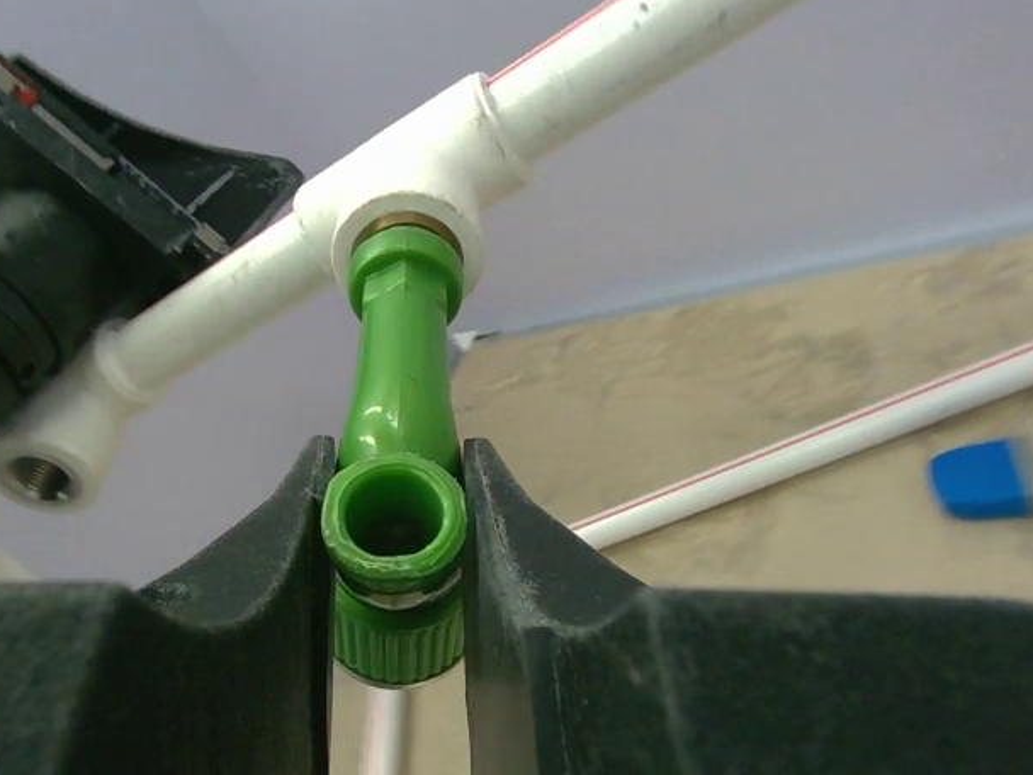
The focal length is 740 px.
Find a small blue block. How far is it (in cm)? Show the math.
Location: (982, 478)
Edge pixels: (982, 443), (997, 519)
Size in the image = √((997 - 982)² + (519 - 443)²) = 77 px
Physical size ≈ 4.4 cm
Distance from the camera = focal length × physical size / size in the image = 740 × 4.4 / 77 = 42.3 cm
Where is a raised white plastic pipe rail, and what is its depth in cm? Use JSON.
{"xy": [646, 36], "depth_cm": 16.6}
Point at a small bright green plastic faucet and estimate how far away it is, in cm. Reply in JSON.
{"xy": [398, 376], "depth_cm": 14.1}
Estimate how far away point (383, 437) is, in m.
0.130
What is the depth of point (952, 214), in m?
0.568
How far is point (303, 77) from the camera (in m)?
0.724
